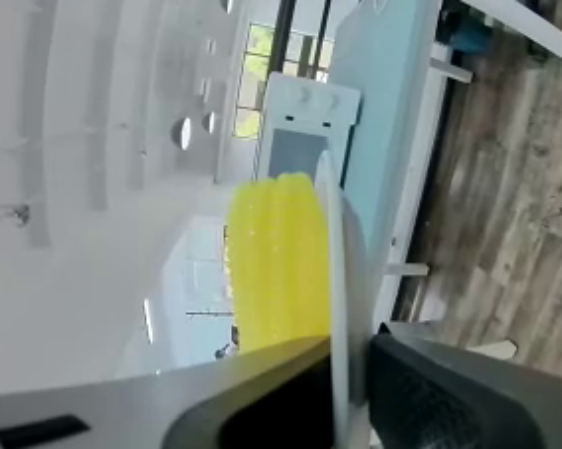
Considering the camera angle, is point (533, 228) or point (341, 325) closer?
point (341, 325)

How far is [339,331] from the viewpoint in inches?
3.72

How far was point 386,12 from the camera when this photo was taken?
62.1 cm

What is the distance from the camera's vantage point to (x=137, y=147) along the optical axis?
5691 millimetres

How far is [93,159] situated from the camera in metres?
4.580

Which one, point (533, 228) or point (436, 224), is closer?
point (533, 228)

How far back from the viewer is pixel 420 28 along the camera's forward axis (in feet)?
1.628

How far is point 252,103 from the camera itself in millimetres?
6266

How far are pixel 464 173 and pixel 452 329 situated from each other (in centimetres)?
82.1

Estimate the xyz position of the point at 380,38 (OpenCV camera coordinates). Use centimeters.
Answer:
(23.7, -48.0, 65.2)

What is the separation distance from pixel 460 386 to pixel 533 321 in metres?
1.231

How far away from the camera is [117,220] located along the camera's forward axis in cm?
529.5

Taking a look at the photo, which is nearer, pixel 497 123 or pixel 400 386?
pixel 400 386

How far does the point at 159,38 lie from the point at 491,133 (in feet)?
19.913

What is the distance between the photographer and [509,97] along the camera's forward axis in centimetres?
98.1

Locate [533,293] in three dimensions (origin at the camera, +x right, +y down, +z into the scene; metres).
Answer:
(0.922, 0.292, 0.863)

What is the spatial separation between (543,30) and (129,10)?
221.60 inches
